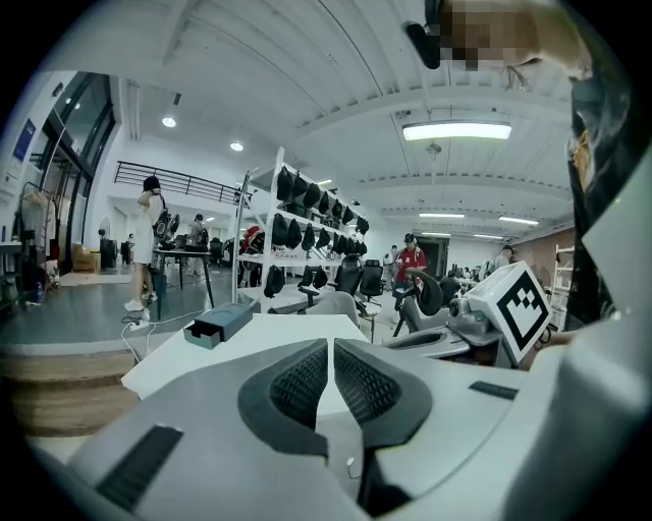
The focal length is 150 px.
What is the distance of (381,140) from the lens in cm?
186.6

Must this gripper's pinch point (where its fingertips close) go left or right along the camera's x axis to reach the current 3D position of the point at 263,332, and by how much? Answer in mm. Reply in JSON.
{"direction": "left", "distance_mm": 298}

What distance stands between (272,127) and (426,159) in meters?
2.418

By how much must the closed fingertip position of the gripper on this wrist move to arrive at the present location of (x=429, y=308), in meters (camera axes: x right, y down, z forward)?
(0.352, 0.115, 0.378)

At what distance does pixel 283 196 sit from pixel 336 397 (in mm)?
1322

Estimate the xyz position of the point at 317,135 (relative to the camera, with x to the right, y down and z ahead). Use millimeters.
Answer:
(-179, -1868, 1891)

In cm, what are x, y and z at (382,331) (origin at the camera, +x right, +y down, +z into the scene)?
(87.0, 113.4, 233.9)

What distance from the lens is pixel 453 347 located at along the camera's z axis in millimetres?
112

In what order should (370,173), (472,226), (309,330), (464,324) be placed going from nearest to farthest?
(464,324) → (309,330) → (370,173) → (472,226)

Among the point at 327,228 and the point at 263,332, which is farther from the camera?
the point at 327,228

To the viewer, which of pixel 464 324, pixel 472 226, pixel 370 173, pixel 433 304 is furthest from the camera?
pixel 472 226

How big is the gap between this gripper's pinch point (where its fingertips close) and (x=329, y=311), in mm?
1306

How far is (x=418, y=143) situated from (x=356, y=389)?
2782 millimetres

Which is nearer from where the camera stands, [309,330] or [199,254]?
[309,330]

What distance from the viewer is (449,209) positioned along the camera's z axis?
145.64 inches

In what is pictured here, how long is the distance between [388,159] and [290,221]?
2.184m

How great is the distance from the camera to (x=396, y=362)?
6.6 cm

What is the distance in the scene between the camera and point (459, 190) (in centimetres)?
264.7

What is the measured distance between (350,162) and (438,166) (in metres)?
1.589

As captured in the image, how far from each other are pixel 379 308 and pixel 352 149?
2.530m

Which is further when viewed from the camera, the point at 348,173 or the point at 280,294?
the point at 348,173

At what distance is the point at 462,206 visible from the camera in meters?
3.341

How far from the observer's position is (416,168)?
236.4 cm

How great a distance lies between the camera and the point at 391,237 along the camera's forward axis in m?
4.523

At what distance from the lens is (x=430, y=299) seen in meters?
0.499

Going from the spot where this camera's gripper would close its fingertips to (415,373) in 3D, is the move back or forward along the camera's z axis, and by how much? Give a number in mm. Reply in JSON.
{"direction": "back", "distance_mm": 55}

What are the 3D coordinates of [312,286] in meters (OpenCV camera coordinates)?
(-0.191, 0.268, 1.689)
